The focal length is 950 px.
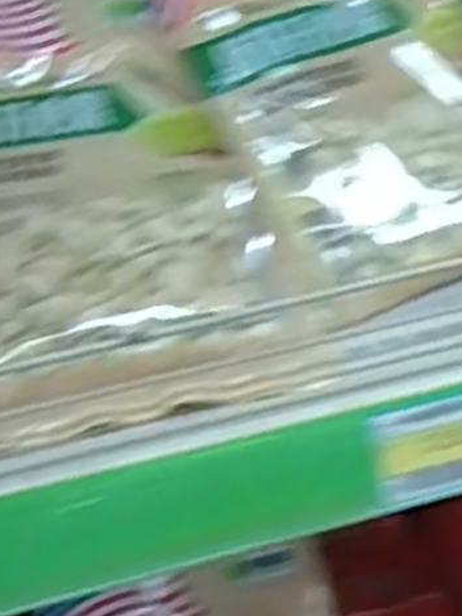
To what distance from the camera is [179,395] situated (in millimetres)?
392

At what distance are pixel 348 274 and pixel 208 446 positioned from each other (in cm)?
10.5

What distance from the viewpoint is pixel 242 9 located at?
0.473 m

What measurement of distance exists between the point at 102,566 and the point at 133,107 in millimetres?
212

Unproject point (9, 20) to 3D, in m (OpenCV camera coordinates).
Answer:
(-0.116, -0.152, 0.485)

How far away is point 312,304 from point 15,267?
0.131 metres

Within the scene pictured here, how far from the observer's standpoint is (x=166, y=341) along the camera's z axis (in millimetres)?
402

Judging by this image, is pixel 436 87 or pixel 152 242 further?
pixel 436 87

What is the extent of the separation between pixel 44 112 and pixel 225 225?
4.15 inches

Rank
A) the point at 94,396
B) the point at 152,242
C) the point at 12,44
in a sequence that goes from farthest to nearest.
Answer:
the point at 12,44 > the point at 152,242 > the point at 94,396

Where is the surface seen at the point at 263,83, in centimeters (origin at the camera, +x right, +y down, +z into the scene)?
(1.6, -11.0, 46.4)

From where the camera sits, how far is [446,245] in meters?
0.450

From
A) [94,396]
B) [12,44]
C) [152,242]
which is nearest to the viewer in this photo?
[94,396]

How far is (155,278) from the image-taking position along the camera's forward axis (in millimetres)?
416

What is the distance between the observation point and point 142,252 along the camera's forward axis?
16.66 inches

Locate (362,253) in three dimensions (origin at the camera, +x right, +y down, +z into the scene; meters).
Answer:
(0.059, -0.025, 0.441)

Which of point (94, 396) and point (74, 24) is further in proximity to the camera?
point (74, 24)

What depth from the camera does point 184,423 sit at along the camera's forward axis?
388 mm

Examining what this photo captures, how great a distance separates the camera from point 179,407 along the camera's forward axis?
391 mm

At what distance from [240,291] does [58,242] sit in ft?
0.274

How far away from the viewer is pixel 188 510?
38.2 centimetres

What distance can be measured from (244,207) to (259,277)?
37 millimetres
